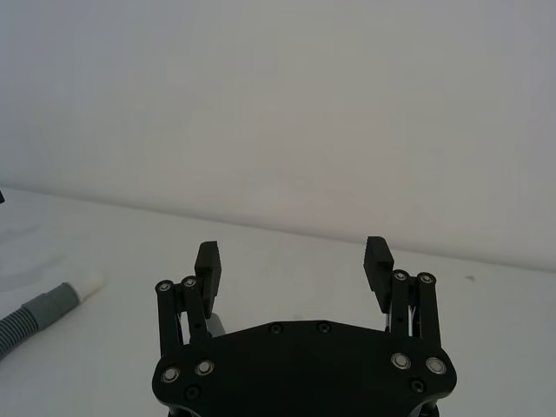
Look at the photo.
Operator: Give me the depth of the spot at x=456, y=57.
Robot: about 0.348 metres
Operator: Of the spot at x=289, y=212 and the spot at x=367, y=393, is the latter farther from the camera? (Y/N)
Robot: N
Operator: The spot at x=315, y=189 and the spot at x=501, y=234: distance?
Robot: about 0.246 metres
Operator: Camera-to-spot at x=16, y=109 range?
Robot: about 0.523 metres
